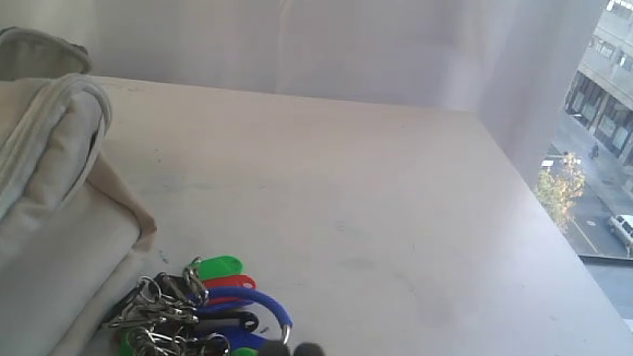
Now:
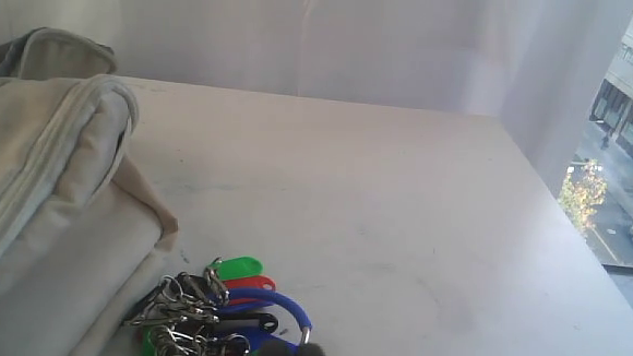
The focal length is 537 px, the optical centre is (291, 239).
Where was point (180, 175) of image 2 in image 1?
[158, 175]
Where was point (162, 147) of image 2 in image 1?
[139, 147]
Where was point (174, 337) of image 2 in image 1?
[152, 339]
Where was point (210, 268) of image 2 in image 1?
[189, 267]
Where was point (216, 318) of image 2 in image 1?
[196, 318]
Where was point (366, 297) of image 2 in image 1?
[346, 294]
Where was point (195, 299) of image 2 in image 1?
[174, 300]
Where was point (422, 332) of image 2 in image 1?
[402, 327]
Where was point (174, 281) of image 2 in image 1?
[152, 282]
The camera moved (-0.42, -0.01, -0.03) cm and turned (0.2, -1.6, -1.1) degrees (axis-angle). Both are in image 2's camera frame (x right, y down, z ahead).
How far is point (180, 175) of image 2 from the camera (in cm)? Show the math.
Same point in image 1: (158, 175)
Lens distortion: small
Without the rotation = (158, 175) rotated by (-0.2, 1.6, 1.1) degrees = (175, 175)
Parallax in x = 175 - 180 = -5 px, too small to triangulate
Depth ~ 50.9 cm
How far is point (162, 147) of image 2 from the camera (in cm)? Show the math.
Same point in image 1: (139, 147)
Lens distortion: small
Without the rotation = (139, 147) rotated by (-0.2, 1.6, 1.1) degrees = (157, 147)
Parallax in x = 157 - 162 = -5 px, too small to triangulate
Depth ~ 54.8 cm
